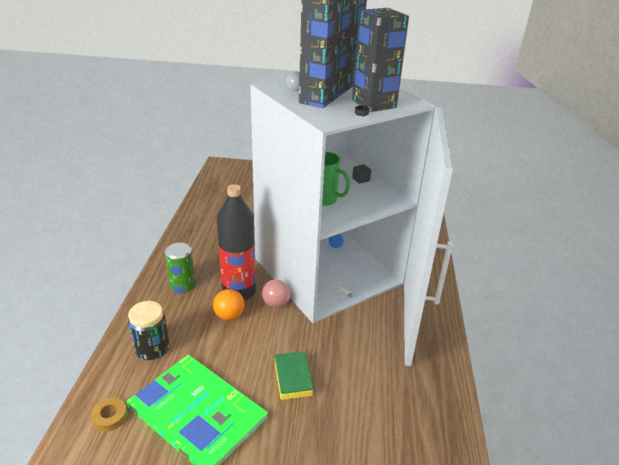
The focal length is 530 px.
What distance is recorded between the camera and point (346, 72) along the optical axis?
3.878 ft

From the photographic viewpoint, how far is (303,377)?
3.754ft

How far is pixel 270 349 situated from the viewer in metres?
1.241

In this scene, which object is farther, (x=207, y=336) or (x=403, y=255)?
(x=403, y=255)

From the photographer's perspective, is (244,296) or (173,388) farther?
(244,296)

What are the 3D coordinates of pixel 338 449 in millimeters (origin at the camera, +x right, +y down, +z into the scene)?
(56, 420, 1036)

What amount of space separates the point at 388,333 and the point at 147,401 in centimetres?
57.1

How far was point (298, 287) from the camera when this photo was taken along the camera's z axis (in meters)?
1.329

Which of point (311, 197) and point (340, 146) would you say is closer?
point (311, 197)

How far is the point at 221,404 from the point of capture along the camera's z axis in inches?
42.90

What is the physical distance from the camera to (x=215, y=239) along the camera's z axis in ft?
5.214

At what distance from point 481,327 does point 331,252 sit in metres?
1.292

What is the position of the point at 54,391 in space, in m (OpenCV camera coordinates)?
(-1.019, 0.636, 2.137)

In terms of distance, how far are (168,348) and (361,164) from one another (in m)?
0.686

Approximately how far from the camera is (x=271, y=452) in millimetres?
1026

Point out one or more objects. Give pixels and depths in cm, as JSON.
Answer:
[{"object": "jar", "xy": [149, 330], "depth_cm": 114.4}, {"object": "can", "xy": [180, 268], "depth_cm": 133.4}, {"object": "book", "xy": [198, 413], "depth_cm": 107.0}, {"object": "ball", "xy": [293, 81], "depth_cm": 117.8}]

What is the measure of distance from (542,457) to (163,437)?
1.541 metres

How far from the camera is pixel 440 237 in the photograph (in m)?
1.638
